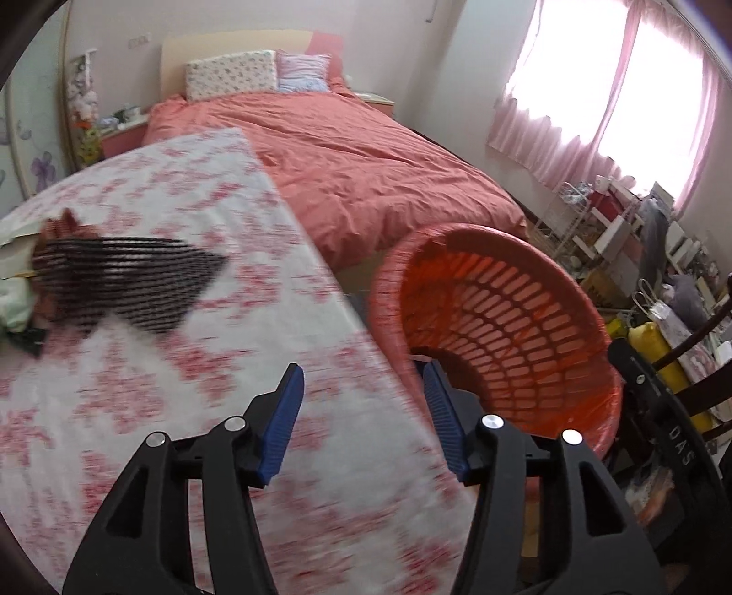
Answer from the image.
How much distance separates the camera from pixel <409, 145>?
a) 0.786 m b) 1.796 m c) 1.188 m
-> c)
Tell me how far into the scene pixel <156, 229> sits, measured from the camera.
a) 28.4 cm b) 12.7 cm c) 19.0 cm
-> c)
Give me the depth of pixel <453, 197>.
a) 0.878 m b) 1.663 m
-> a)
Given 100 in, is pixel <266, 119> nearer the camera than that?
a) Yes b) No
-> a)
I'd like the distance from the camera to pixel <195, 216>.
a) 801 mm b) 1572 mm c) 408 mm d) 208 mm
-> d)
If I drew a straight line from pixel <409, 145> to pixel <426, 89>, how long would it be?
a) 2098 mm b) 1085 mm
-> a)
